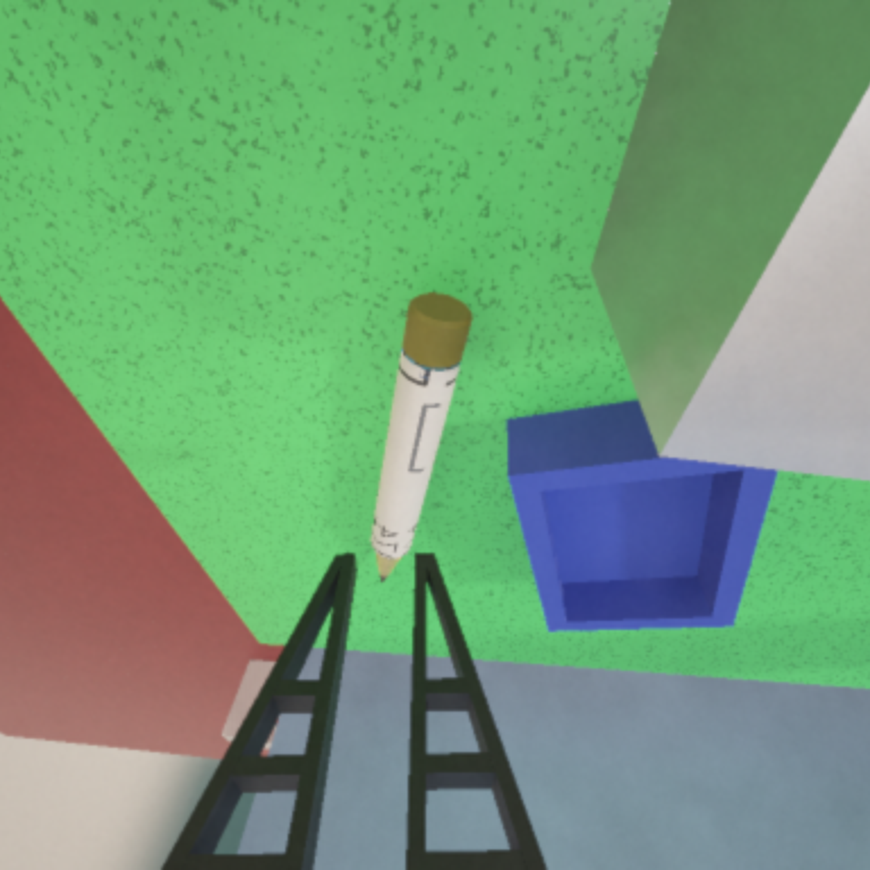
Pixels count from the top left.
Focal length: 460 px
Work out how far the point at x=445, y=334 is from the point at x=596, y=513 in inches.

3.2

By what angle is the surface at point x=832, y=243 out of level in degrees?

0

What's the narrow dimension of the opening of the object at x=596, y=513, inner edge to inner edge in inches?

1.8

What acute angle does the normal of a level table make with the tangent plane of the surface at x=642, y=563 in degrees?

90

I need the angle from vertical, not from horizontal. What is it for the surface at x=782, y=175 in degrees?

0

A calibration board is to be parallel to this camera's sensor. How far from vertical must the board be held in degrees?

47

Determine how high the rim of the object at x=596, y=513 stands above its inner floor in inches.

0.6

